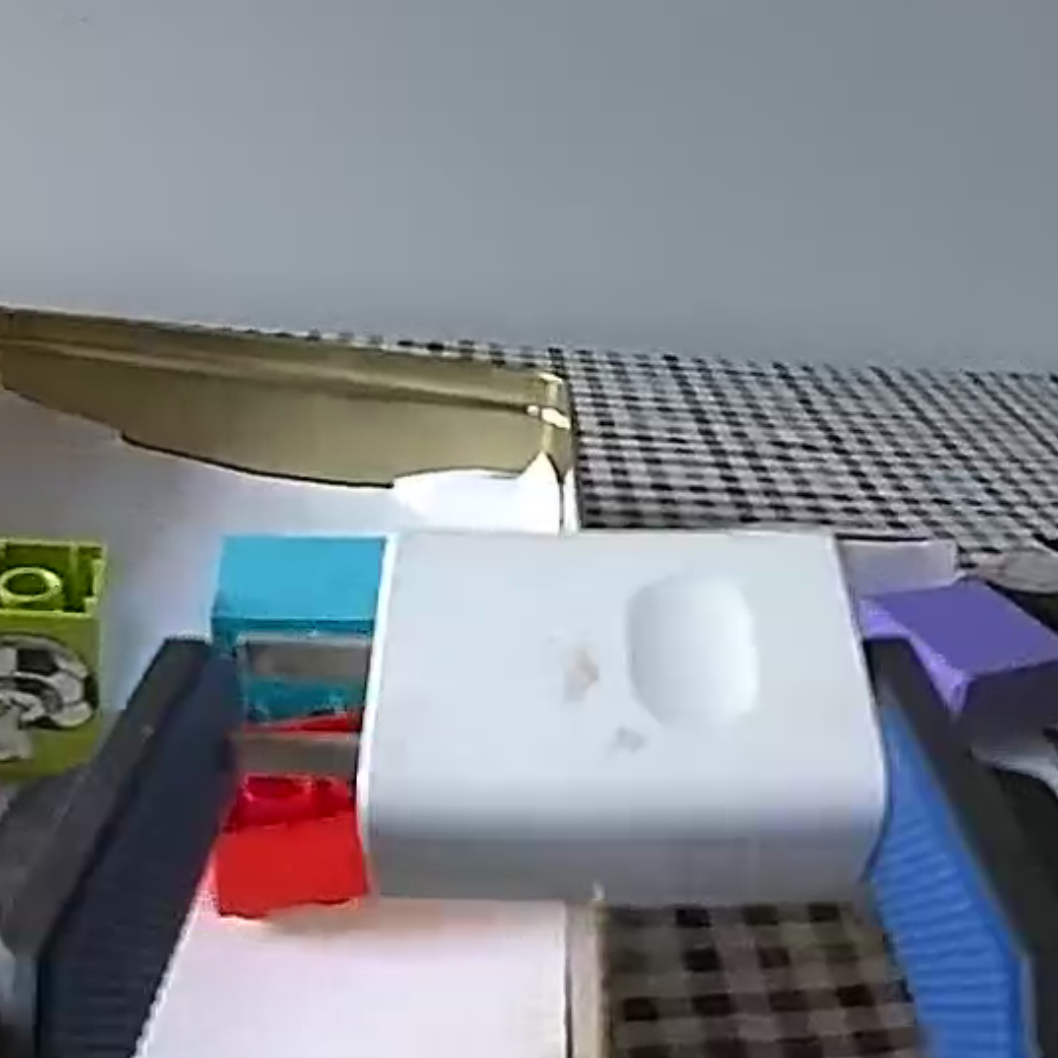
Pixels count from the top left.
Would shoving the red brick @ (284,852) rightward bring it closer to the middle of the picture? yes
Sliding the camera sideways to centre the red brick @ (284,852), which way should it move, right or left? left
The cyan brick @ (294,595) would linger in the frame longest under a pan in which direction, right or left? left
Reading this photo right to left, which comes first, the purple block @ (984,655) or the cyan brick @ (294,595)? the purple block
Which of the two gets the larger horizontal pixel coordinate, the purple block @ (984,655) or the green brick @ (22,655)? the purple block
